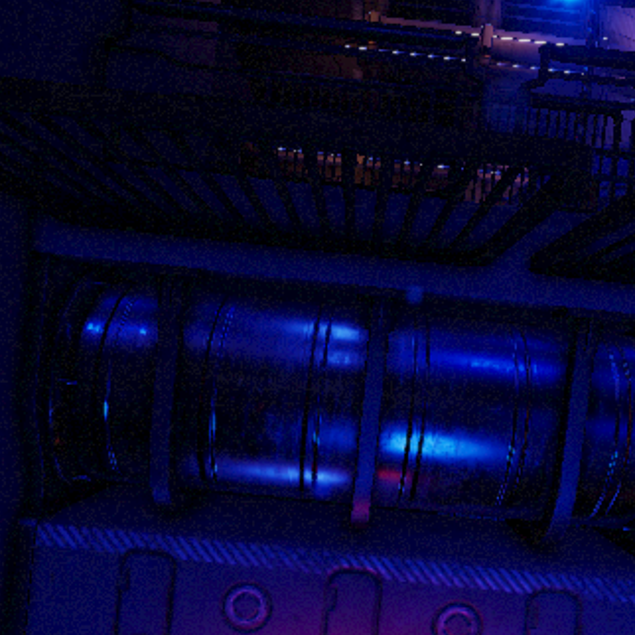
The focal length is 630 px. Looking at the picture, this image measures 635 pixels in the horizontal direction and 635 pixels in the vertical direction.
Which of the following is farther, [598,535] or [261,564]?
[598,535]

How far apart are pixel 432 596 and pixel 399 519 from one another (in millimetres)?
1175

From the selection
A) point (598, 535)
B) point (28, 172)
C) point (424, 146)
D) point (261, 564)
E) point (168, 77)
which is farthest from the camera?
point (168, 77)

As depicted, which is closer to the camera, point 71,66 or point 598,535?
point 71,66

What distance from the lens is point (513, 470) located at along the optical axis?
4.67m

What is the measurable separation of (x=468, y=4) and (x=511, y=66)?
3.67 metres

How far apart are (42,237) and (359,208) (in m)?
2.22

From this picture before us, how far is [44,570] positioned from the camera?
15.2 ft

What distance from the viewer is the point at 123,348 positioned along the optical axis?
4934 millimetres

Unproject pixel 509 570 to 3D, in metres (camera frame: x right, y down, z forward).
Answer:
(1.44, 1.90, 4.42)

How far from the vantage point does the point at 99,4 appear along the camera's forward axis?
5.52 metres

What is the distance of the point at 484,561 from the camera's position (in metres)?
4.49

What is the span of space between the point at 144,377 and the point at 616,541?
427cm

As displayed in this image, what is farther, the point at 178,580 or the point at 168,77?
the point at 168,77

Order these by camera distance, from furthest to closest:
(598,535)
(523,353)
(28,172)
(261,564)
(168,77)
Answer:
1. (168,77)
2. (598,535)
3. (523,353)
4. (261,564)
5. (28,172)

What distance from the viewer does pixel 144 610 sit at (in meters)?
4.56

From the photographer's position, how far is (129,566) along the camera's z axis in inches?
181

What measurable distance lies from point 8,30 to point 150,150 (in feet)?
7.02

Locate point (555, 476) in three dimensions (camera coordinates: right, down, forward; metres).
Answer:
(1.81, 1.22, 4.54)

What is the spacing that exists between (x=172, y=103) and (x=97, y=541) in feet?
11.4

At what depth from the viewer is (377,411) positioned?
455 cm

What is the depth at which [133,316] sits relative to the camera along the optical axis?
5.10m

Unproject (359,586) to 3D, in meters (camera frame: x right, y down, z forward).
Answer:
(0.32, 2.00, 4.47)
